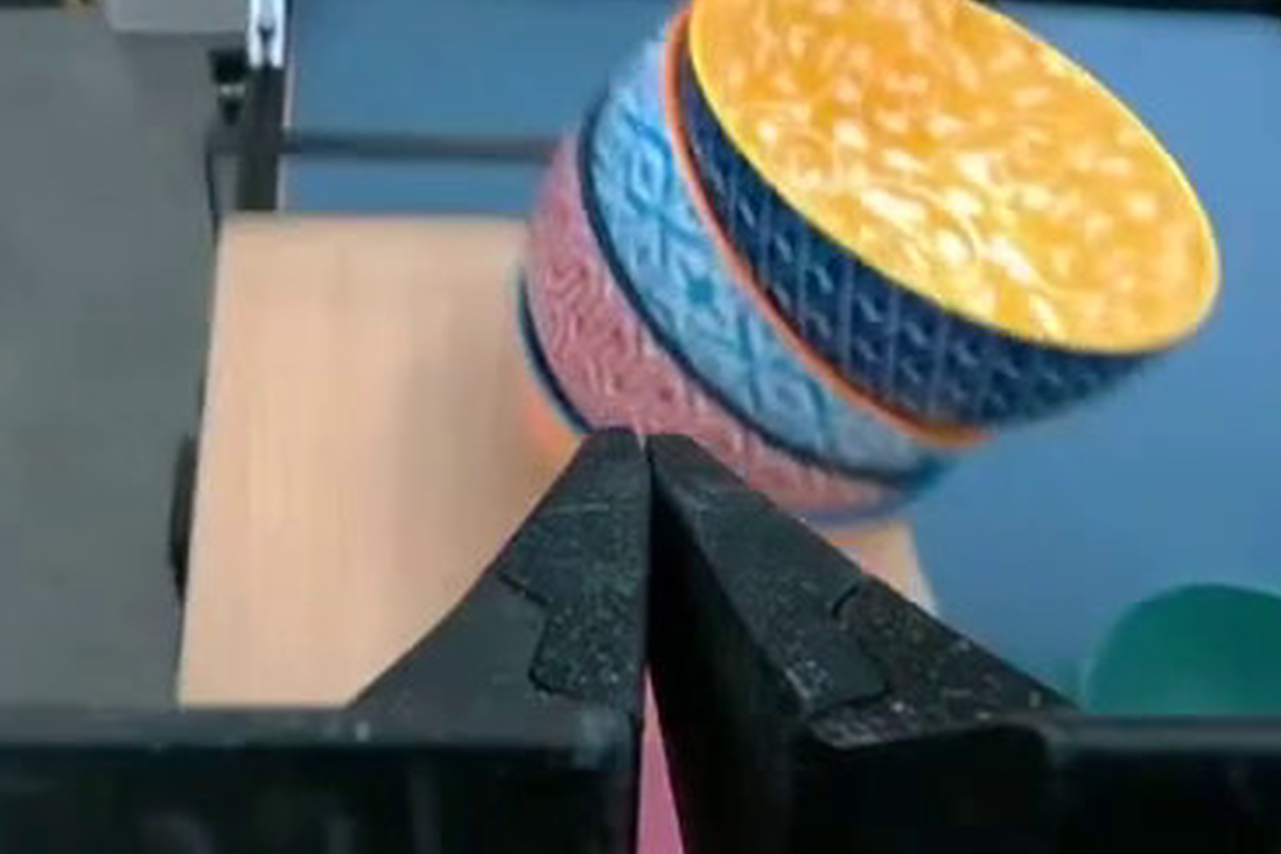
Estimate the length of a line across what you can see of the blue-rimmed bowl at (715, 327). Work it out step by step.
True span ≈ 9.8 cm
Edges: (599, 111), (894, 484)
Span in pixels = sqrt((894 - 599)^2 + (484 - 111)^2) = 476 px
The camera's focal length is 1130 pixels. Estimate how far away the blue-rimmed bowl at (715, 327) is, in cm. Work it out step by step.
Depth = focal length * true span / span in pixels = 1130 * 9.8 / 476 = 23.3 cm
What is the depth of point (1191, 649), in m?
0.424
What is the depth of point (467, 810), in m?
0.034
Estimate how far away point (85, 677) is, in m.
1.093
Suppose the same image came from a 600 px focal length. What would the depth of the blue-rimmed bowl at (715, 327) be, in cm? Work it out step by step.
Depth = focal length * true span / span in pixels = 600 * 9.8 / 476 = 12.4 cm
